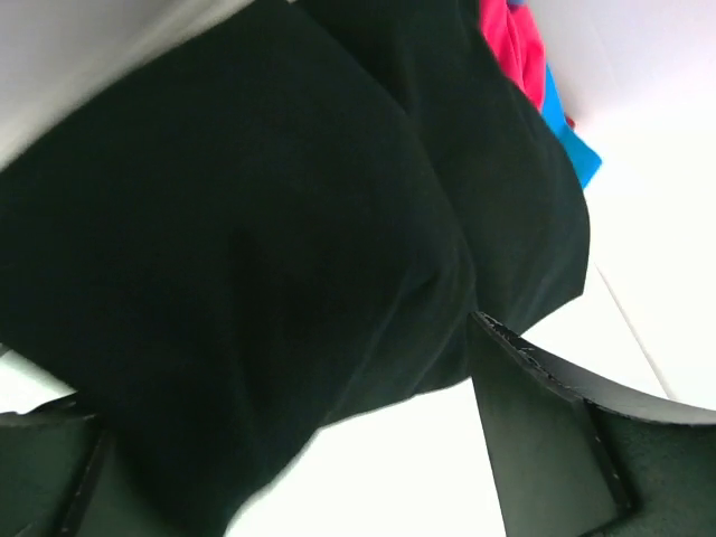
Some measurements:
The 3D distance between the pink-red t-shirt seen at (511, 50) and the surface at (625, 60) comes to 4.8in.
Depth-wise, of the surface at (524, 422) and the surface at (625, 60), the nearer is the surface at (524, 422).
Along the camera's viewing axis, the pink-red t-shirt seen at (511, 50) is 8.8in out.
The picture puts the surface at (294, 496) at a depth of 13.3in.
